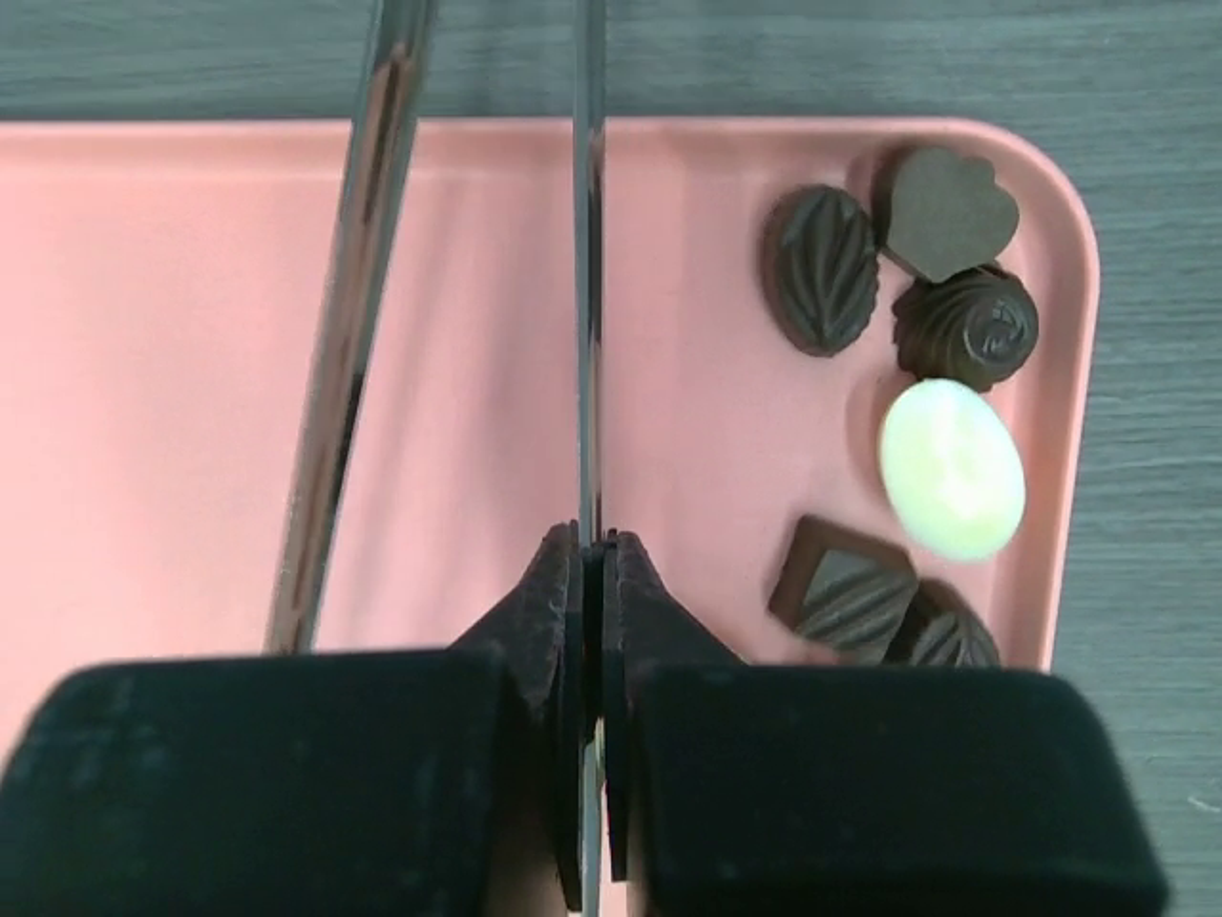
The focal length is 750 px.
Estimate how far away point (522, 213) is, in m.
0.164
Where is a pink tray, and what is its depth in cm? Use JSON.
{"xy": [163, 249], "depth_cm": 17.0}
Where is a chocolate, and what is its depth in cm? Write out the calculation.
Location: (965, 329)
Opposite edges: (957, 274), (976, 389)
Span in pixels = √((976 - 957)² + (389 - 274)²) = 117 px
True span ≈ 2.4 cm
Depth = focal length · true span / span in pixels = 750 · 2.4 / 117 = 15.4 cm
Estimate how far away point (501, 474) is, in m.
0.176
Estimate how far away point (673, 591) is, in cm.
18.0
